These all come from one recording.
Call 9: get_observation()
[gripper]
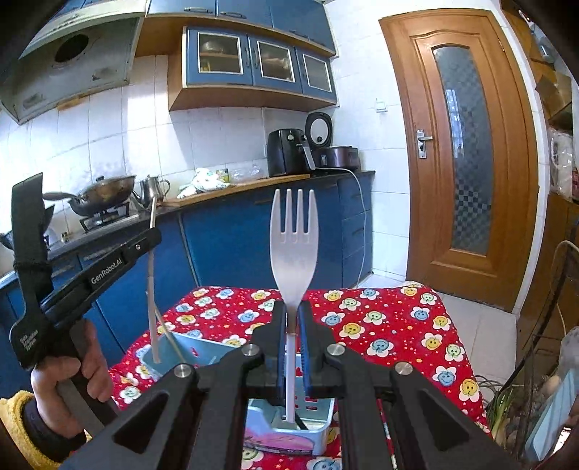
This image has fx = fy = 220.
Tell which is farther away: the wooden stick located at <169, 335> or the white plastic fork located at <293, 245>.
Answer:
wooden stick
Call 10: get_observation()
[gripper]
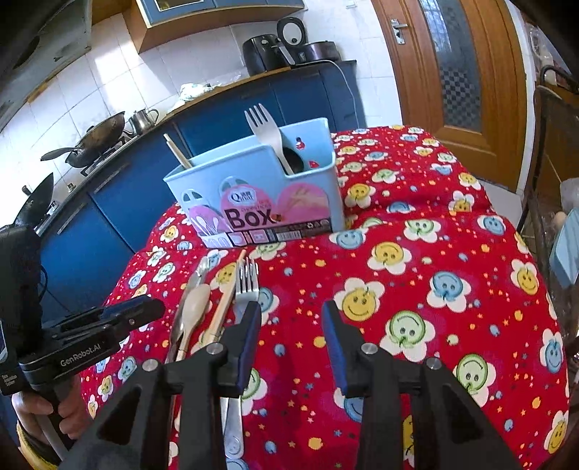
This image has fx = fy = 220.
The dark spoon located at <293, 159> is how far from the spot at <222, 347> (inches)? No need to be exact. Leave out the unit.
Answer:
8
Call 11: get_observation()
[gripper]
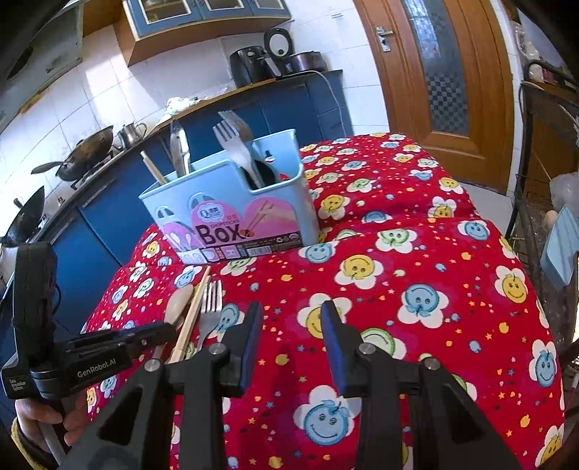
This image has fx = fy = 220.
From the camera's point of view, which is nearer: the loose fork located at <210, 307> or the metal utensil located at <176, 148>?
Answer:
loose fork
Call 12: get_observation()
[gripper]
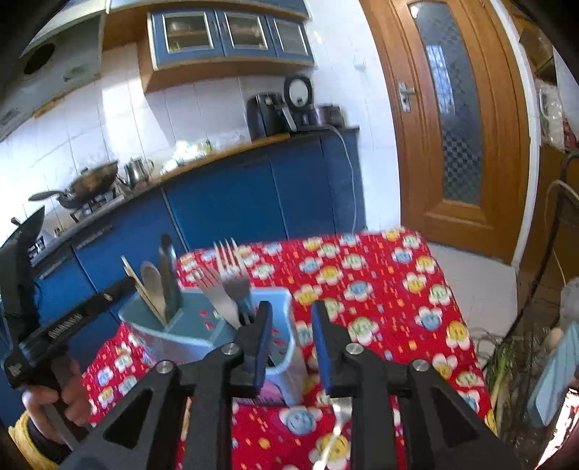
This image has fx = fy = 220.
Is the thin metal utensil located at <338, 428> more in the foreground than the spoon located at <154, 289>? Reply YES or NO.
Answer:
YES
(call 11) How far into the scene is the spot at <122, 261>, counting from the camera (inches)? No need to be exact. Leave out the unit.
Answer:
25
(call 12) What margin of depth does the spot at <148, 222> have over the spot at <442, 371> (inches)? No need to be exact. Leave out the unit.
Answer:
18
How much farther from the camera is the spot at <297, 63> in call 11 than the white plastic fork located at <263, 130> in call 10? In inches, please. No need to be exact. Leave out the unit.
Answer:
32
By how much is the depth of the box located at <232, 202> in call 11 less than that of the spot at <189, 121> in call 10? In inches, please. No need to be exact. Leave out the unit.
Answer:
17
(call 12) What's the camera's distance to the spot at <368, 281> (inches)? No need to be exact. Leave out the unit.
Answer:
12
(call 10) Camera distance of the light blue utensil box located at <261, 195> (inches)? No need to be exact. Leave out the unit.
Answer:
8
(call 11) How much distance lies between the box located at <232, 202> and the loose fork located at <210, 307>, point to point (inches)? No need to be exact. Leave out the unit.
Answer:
4
